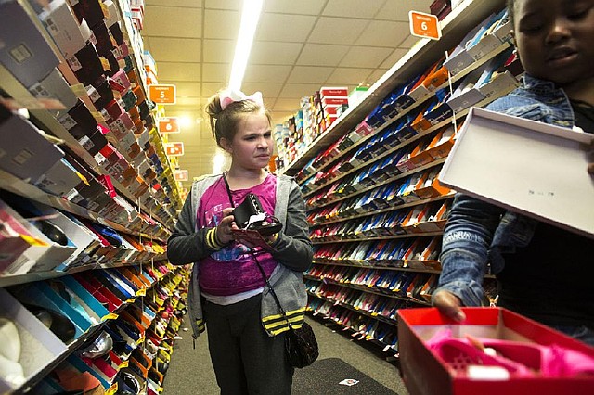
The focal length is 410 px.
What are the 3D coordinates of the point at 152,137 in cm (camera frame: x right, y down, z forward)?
(-105, -43, 297)

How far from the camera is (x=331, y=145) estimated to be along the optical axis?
495 cm

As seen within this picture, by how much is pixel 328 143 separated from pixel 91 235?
155 inches

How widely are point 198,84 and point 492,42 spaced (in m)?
6.02

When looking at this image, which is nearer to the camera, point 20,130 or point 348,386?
point 20,130

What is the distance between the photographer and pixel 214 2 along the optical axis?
481cm

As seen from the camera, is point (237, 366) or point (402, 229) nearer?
point (237, 366)

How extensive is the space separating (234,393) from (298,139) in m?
4.88

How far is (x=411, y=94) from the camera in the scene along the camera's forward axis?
2762mm

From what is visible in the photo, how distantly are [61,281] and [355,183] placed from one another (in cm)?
275

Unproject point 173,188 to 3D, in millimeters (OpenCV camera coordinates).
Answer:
(-1684, -120, 5566)

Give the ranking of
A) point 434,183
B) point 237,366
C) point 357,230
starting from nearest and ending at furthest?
point 237,366, point 434,183, point 357,230

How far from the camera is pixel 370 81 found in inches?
301

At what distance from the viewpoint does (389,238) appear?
11.7 feet

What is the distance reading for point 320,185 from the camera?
523cm

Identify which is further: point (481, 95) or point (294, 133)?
point (294, 133)

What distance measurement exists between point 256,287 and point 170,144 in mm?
5344

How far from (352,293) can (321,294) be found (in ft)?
3.13

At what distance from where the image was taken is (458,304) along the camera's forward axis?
0.70 meters

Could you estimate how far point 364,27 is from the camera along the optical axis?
18.7ft

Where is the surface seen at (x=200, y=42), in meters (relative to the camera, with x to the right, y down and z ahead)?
(-1.35, -2.18, 5.75)

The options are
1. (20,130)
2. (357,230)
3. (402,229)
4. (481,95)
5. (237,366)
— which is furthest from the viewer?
(357,230)

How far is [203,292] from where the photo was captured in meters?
1.60
